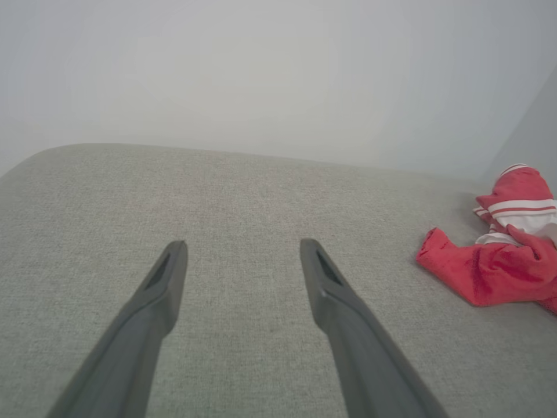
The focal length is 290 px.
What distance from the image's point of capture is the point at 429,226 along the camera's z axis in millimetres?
345

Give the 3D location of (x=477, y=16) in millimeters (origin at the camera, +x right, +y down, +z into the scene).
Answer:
(380, -369, 559)

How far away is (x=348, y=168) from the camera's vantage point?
1.447 ft

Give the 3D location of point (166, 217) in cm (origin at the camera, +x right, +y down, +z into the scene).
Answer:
(-11.2, 0.9, 27.7)

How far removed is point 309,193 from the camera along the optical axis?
35.5cm

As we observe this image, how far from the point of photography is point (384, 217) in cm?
34.2

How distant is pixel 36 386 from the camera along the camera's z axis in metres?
0.15

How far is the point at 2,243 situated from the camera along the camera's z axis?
0.22 m

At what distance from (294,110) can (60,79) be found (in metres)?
0.46

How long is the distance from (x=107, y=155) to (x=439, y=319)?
41.9cm

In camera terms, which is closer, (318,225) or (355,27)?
(318,225)

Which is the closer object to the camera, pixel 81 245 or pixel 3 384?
pixel 3 384

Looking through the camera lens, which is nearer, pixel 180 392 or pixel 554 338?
pixel 180 392

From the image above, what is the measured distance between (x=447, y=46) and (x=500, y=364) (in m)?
0.59

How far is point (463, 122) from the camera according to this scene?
27.35 inches

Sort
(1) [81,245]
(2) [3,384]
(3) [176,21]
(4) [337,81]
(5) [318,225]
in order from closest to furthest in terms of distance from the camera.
1. (2) [3,384]
2. (1) [81,245]
3. (5) [318,225]
4. (3) [176,21]
5. (4) [337,81]

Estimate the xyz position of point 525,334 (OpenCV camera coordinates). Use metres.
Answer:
(0.204, 0.103, 0.252)

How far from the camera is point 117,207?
278 millimetres

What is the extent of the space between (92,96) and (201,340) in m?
0.54

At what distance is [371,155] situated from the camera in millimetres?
702

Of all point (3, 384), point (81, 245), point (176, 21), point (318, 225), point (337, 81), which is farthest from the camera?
point (337, 81)

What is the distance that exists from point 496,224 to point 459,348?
18.7cm

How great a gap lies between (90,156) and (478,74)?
762 mm
